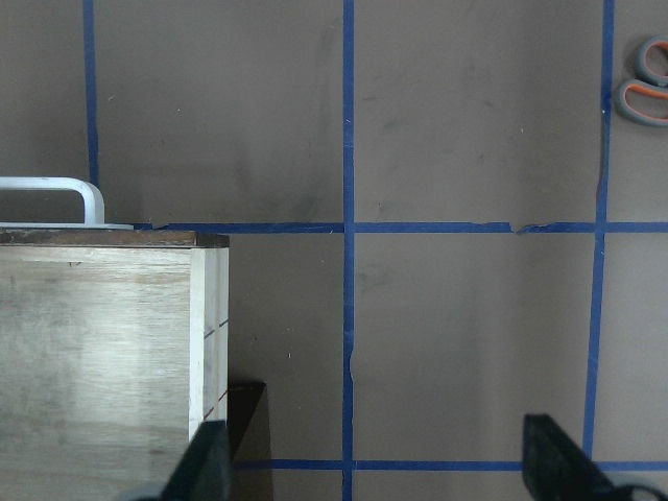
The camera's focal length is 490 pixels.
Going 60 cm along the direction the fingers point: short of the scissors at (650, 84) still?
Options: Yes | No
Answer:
No
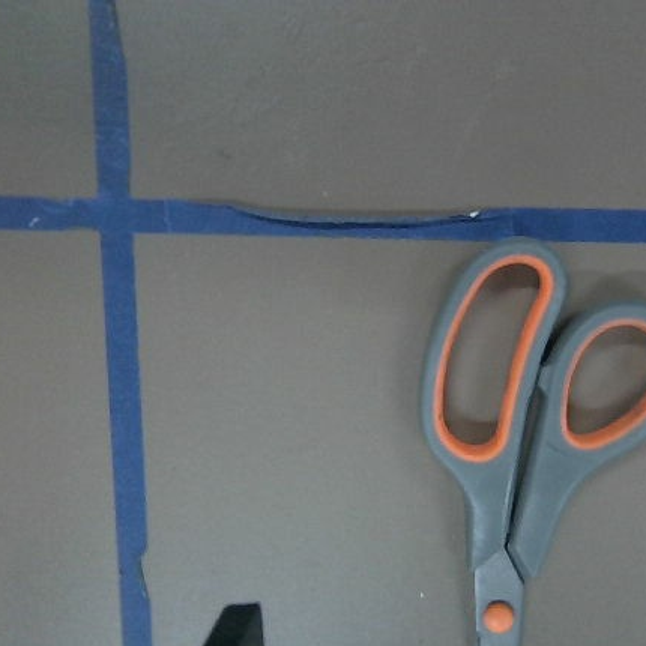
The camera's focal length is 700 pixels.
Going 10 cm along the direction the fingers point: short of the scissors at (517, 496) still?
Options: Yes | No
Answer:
No
